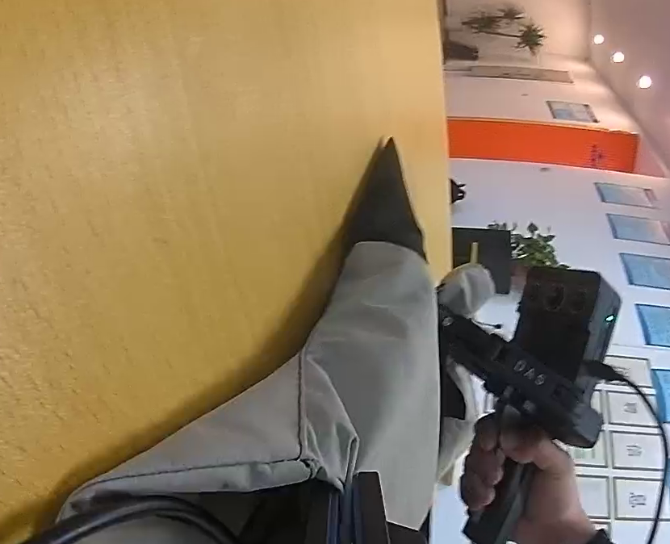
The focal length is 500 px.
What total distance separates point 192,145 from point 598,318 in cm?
32.0

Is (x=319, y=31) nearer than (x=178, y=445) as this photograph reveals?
No

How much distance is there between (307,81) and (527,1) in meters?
7.141

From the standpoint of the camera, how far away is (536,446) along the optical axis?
31.0 centimetres

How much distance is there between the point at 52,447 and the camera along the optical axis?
7.6cm

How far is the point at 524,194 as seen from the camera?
3.907 m

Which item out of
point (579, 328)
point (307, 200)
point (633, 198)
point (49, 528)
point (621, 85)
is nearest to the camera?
point (49, 528)

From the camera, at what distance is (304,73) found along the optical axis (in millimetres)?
194

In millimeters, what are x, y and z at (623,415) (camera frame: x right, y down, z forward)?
(1462, 665, 2127)

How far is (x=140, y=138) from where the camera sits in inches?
4.00

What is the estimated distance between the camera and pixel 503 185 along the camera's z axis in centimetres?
406.3

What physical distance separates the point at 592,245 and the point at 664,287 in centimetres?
63.1

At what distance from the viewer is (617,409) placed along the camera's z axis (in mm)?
2160

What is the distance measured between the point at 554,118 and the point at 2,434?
5.948 metres

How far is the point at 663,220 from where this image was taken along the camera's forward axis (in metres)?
3.391

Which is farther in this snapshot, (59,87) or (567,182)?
(567,182)

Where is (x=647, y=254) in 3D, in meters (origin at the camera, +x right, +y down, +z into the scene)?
(2.243, -0.218, 3.093)

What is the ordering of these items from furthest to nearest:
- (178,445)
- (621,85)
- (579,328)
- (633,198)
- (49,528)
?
1. (621,85)
2. (633,198)
3. (579,328)
4. (178,445)
5. (49,528)

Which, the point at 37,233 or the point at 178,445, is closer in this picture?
the point at 37,233

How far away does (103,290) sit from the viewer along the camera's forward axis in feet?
0.303

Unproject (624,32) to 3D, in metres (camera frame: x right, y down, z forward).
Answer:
(3.436, -3.108, 4.837)

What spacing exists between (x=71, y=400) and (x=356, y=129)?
8.72 inches

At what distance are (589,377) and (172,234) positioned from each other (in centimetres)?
32.8
